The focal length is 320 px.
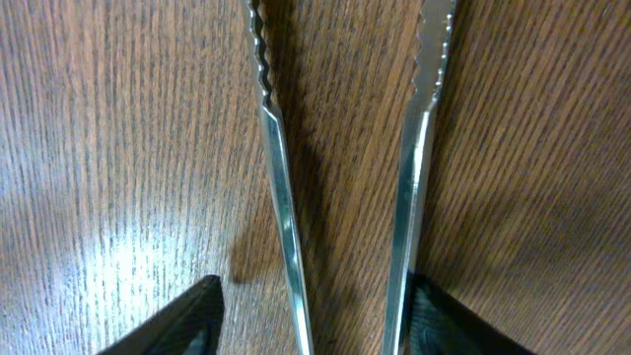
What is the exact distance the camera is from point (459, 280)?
97mm

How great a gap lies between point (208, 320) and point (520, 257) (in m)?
0.090

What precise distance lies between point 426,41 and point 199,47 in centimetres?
5.5

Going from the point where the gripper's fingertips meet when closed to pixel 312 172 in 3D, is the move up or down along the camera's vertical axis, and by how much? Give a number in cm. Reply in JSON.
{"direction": "up", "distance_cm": 3.5}

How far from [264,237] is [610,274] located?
0.337ft

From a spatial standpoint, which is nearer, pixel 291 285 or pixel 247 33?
pixel 247 33

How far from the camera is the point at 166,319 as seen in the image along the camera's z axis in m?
0.066

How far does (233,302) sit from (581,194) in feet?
0.351

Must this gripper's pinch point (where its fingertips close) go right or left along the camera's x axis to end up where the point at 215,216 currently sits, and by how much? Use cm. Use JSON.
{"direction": "left", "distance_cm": 2.9}

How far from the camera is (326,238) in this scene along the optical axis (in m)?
0.094

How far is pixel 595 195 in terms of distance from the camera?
85 mm

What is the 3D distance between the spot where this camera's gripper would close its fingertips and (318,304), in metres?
0.011

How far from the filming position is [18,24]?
0.079 m

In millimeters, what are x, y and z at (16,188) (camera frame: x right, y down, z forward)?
(-90, 3, 95)

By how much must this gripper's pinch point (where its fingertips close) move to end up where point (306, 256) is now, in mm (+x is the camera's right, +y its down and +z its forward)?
(-2, -10, 2)

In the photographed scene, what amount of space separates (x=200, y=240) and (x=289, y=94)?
5.2 centimetres

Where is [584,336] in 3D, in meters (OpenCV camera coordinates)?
(0.086, 0.051, 0.102)

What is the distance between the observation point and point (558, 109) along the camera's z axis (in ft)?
0.257

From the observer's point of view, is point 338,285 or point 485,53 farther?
point 338,285

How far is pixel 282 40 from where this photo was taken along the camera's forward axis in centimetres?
7.7

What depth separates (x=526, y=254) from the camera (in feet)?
0.304

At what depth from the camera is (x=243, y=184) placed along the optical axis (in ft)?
0.295

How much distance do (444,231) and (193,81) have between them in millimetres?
79

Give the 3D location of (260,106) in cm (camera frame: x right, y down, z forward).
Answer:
(-1.4, -1.8, 8.1)
